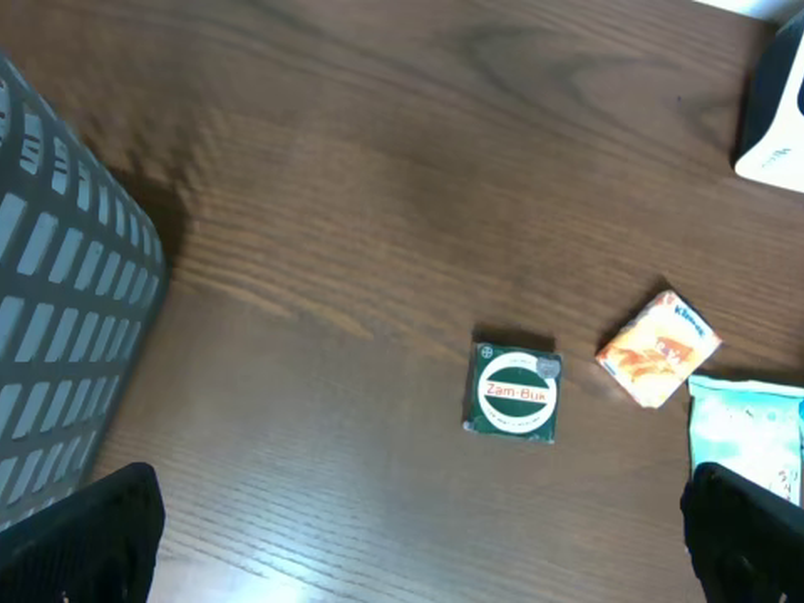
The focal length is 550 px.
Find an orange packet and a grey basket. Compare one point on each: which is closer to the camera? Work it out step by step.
Orange packet: pixel (665, 344), depth ~ 38.9 cm
Grey basket: pixel (24, 275), depth ~ 21.6 cm
Compare the depths: 21.6 < 38.9
Answer: grey basket
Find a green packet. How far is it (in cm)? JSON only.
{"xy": [766, 426], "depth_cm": 38.5}
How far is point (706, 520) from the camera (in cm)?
8.6
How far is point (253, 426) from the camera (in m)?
0.394
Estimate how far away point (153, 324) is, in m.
0.397
